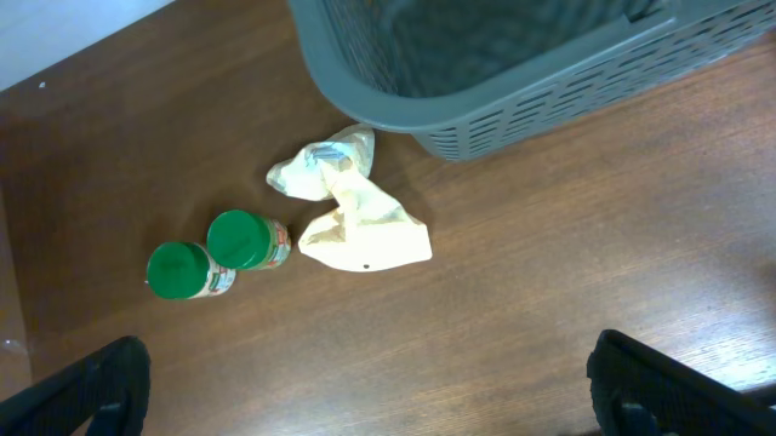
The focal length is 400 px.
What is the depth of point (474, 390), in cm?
44.1
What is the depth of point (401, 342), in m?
0.465
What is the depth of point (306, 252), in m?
0.464
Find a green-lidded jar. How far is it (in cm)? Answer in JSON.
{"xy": [249, 242], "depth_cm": 43.0}
